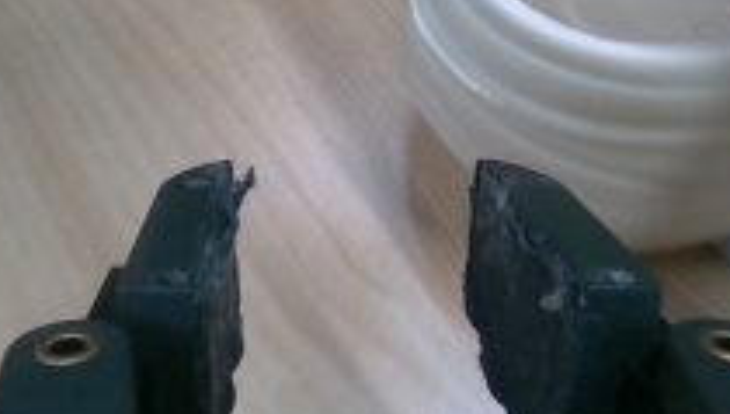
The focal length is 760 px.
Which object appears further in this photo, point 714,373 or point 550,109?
point 550,109

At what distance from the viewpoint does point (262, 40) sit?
21.3 cm

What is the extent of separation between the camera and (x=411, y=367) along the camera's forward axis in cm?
16.1

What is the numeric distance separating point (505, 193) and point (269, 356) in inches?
3.39

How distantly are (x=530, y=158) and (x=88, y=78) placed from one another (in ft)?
0.43

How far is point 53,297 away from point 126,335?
11.1cm

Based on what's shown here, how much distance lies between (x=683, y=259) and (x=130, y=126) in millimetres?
139

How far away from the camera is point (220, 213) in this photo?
0.09m

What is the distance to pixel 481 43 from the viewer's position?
0.13 m

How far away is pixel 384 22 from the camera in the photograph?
0.704 ft

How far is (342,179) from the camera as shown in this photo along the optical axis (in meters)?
0.19

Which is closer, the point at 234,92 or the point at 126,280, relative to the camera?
the point at 126,280

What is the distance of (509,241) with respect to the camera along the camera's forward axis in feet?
0.30

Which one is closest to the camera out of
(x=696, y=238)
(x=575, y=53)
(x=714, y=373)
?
(x=714, y=373)

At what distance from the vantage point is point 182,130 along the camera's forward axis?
0.644 ft

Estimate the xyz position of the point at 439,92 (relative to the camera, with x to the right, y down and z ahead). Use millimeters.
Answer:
(14, -22, 146)

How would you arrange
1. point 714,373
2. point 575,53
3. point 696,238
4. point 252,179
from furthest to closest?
point 252,179 → point 696,238 → point 575,53 → point 714,373

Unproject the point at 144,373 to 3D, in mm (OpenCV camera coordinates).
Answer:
(-22, 17, 74)

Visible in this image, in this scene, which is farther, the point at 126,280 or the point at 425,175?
the point at 425,175

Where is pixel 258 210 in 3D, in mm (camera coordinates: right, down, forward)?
(-26, 1, 182)

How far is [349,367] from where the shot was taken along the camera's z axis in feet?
0.53

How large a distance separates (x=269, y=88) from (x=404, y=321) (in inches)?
2.98

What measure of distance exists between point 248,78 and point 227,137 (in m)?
0.02
